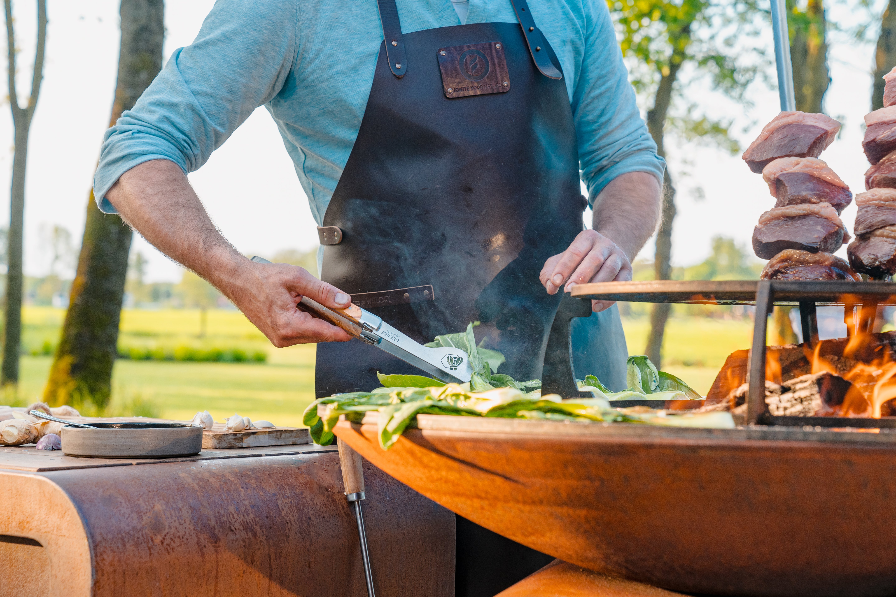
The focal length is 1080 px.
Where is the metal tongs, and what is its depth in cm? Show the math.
Position in the image: (392, 340)
Endpoints: (252, 260), (470, 376)
Size in pixels = √((470 - 252)² + (376 - 260)²) = 247 px
Physical size ≈ 30.9 cm
Depth = focal length · physical size / size in pixels = 1080 · 30.9 / 247 = 135.1 cm
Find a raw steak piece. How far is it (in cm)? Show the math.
Position in the image: (791, 138)
Endpoints: (743, 156), (837, 122)
Size in pixels = √((837 - 743)² + (156 - 122)²) = 100 px
Physical size ≈ 11.6 cm
Depth = focal length · physical size / size in pixels = 1080 · 11.6 / 100 = 125.3 cm
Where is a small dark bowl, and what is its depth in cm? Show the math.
Position in the image: (132, 439)
Endpoints: (62, 441), (201, 439)
Size in pixels = √((201 - 62)² + (441 - 439)²) = 139 px
Physical size ≈ 17.0 cm
Depth = focal length · physical size / size in pixels = 1080 · 17.0 / 139 = 132.1 cm
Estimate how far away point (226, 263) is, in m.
1.466
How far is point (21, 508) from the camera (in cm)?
117.9
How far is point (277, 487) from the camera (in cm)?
131.9
